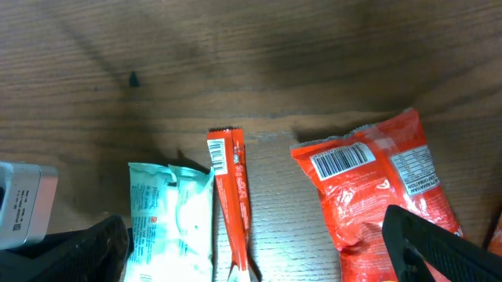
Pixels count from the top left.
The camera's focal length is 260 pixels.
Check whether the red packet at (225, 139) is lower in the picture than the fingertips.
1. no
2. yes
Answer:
1. no
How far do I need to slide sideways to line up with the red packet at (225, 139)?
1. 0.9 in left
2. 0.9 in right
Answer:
1. 0.9 in left
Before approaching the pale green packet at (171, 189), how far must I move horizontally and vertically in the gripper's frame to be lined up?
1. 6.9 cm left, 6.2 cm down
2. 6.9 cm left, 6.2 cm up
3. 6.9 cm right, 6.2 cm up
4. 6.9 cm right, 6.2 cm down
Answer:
1. 6.9 cm left, 6.2 cm down
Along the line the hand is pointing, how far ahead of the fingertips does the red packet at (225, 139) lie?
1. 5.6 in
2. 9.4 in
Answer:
1. 5.6 in
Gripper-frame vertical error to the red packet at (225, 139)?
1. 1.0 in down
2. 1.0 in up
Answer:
1. 1.0 in down
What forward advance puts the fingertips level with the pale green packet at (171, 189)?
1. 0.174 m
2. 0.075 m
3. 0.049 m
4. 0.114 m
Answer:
4. 0.114 m
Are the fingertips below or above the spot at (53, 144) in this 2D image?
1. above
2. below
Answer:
2. below
